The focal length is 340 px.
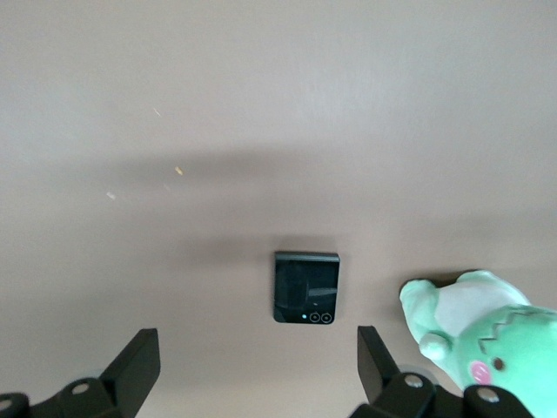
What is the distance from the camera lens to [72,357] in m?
0.41

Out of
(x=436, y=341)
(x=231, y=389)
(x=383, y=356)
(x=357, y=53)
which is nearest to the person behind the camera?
(x=383, y=356)

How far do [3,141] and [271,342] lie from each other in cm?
35.9

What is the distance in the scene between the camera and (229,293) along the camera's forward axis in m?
0.38

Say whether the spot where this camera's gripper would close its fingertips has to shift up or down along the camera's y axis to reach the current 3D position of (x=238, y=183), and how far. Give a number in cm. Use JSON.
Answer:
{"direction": "up", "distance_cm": 8.8}

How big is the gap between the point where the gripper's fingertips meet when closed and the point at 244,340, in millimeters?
251

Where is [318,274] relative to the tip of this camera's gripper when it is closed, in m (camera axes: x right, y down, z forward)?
(0.051, 0.008, 0.193)

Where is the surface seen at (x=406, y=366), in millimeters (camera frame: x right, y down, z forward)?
(150, 185, 398)

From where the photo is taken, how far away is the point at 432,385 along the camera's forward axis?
0.338ft

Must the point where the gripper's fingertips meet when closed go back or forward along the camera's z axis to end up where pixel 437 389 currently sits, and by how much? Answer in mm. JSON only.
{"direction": "back", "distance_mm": 60}

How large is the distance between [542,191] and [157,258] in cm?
41.1

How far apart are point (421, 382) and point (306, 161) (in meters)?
0.26

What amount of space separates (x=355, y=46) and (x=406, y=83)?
0.196ft

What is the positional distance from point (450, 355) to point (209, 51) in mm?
346

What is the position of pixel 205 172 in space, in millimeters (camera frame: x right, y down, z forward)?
(-77, -38, 346)

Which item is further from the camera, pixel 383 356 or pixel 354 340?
pixel 354 340

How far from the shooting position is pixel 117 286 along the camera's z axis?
15.03 inches

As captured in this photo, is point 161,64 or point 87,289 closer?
point 161,64

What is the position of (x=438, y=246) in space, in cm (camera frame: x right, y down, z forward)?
(16.8, 3.9, 35.8)

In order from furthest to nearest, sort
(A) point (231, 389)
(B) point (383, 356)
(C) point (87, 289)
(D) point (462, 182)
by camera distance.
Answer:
(A) point (231, 389), (C) point (87, 289), (D) point (462, 182), (B) point (383, 356)

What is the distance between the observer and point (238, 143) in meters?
0.34

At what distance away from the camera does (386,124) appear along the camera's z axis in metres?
0.33

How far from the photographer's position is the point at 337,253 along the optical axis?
363mm

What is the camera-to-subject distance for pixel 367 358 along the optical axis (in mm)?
130

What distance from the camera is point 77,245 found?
370 mm

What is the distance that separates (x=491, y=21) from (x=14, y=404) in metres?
0.41
